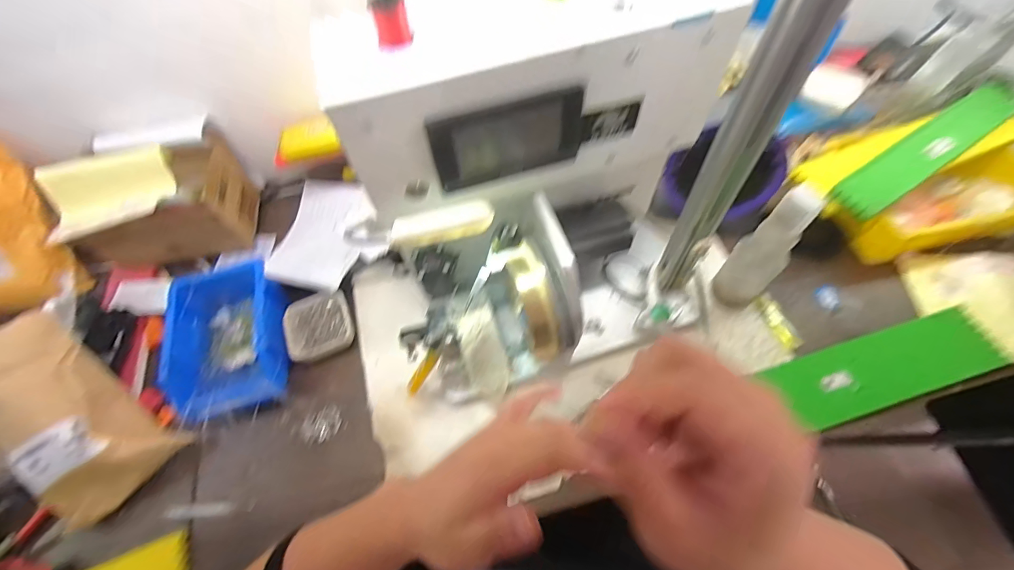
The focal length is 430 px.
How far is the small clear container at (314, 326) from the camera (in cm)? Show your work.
Edges: (284, 335), (352, 317)
True size ≈ 9.6 cm
Size in the image = √((352 - 284)² + (335 - 317)²) = 70 px
Depth = focal length · true size / size in the image = 430 · 9.6 / 70 = 59.0 cm
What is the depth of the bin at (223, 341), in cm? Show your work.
Edges: (224, 267), (224, 414)
True size ≈ 19.1 cm
Size in the image = 414 - 267 = 147 px
Depth = focal length · true size / size in the image = 430 · 19.1 / 147 = 55.9 cm
